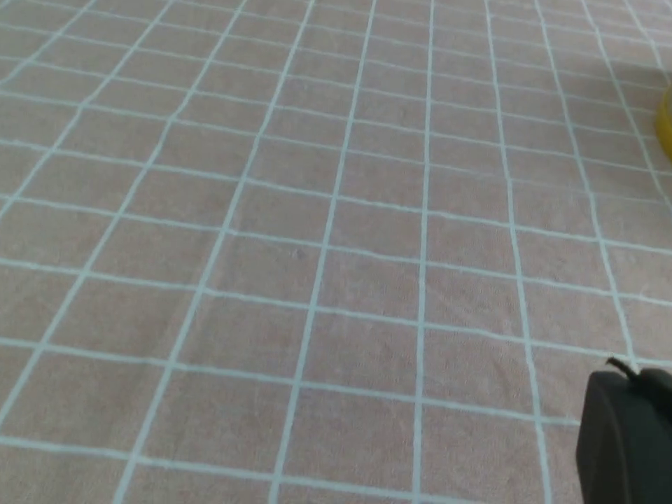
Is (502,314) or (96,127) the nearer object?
(502,314)

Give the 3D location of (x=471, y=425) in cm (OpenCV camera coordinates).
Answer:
(5.2, 6.7, 24.0)

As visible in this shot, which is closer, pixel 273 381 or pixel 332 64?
pixel 273 381

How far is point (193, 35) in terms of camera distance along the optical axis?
1.508 ft

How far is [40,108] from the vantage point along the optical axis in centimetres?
36.1

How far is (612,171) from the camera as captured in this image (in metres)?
0.397

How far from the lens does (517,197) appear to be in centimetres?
36.1

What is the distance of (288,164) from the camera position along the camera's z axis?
0.354 m

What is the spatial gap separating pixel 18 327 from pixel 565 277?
0.245 meters

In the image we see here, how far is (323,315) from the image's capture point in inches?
10.74

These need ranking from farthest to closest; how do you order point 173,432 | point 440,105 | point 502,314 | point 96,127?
point 440,105, point 96,127, point 502,314, point 173,432

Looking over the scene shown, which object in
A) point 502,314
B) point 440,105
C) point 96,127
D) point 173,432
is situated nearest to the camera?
point 173,432

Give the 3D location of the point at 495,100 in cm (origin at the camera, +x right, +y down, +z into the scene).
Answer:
(11.5, -10.9, 44.9)

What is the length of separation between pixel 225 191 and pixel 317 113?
10.2cm

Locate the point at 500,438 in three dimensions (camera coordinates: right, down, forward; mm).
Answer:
(63, 71, 237)

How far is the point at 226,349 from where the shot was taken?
0.253m

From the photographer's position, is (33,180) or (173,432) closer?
(173,432)

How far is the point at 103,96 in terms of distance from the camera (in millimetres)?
380

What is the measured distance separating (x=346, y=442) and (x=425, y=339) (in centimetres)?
6.3

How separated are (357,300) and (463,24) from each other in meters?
0.359

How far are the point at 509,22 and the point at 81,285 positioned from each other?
455 mm

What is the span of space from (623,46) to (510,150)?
0.842ft

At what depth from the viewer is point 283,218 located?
0.319 metres
